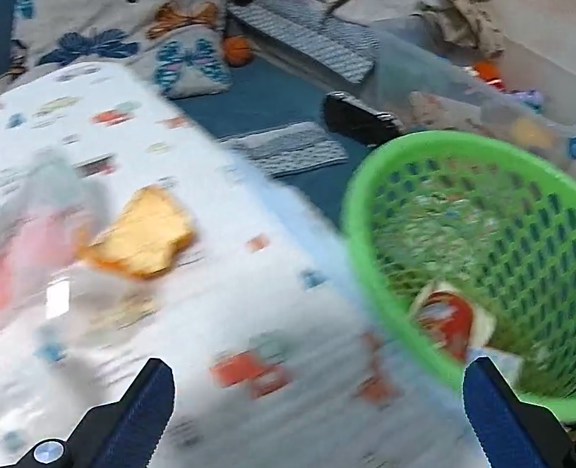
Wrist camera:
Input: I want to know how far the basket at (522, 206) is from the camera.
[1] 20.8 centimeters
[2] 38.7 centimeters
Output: [2]
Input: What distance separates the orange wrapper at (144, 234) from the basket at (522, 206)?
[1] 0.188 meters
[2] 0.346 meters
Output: [2]
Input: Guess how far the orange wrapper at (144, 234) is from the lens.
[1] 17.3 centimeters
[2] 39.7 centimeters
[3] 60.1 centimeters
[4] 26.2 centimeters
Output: [4]
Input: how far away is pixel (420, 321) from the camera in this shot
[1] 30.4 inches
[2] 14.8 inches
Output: [2]
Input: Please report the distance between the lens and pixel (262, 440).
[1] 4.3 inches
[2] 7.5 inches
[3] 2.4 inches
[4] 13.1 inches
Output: [2]
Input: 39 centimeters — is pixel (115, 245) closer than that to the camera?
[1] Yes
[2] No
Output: [1]
